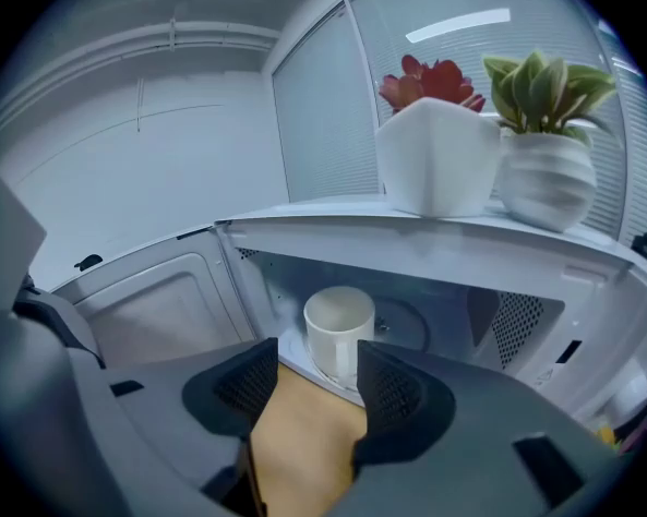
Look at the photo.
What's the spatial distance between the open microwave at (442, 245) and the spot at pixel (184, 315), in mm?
It's about 248 mm.

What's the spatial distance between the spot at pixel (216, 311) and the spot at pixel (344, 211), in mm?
It's about 191 mm.

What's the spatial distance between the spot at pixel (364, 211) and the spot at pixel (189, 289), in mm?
It's about 197 mm.

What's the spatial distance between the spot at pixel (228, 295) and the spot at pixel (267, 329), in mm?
It's about 92 mm.

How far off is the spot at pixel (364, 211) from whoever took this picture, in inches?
About 3.5 in.

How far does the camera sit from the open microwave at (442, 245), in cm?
Approximately 6.9 cm.

